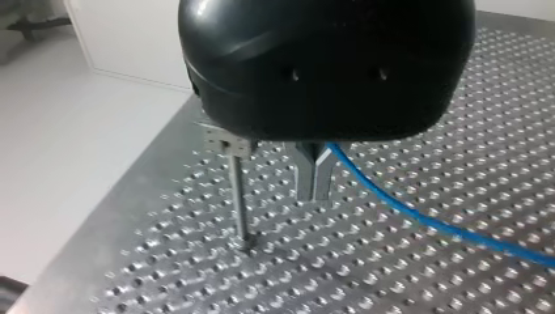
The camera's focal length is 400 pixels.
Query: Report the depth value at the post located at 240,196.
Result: 0.277 meters
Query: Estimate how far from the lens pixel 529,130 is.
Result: 0.423 meters
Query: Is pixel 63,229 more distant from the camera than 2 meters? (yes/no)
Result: no
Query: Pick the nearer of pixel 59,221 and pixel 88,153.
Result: pixel 59,221
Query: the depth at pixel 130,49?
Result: 1.569 meters
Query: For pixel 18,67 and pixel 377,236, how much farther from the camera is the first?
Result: 1.436 meters
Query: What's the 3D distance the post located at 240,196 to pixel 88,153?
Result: 1.300 meters
